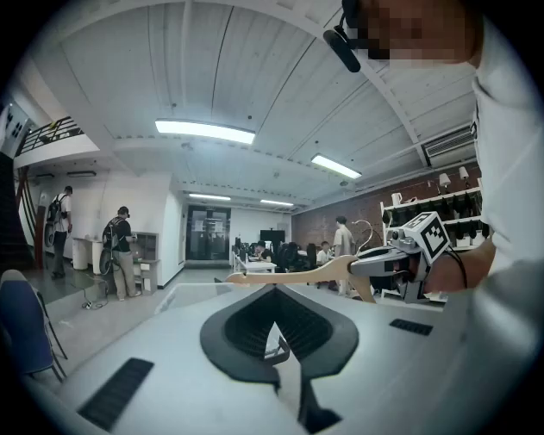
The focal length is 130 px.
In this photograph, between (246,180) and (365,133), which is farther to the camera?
(246,180)

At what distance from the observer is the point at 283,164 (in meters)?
2.562

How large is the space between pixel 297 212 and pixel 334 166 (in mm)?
3647

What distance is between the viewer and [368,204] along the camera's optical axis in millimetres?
3104

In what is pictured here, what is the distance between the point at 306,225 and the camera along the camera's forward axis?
5.317 m

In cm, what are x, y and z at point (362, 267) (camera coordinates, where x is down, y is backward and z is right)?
(9.5, -20.9, 17.2)

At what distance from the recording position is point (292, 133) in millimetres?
1860

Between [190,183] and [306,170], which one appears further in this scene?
[190,183]

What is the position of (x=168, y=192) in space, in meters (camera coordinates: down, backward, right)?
(-0.623, -2.713, -2.576)

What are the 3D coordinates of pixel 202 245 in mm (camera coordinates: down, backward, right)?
(1214, -5083, -2966)

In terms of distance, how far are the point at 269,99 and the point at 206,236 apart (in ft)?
17.481

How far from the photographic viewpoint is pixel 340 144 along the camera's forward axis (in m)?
1.989

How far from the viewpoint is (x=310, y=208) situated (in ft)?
16.921

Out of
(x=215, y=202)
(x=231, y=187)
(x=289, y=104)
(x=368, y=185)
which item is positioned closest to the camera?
(x=289, y=104)

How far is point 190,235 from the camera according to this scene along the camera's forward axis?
4.955m

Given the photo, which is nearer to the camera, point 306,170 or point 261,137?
point 261,137

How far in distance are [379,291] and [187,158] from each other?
5.075 m

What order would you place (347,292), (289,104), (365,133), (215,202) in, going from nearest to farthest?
1. (289,104)
2. (365,133)
3. (347,292)
4. (215,202)

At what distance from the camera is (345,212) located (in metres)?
3.782

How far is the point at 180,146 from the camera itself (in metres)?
1.771

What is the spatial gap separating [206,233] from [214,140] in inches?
167.69

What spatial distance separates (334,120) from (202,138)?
211.5 centimetres

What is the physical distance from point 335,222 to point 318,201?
3.848ft
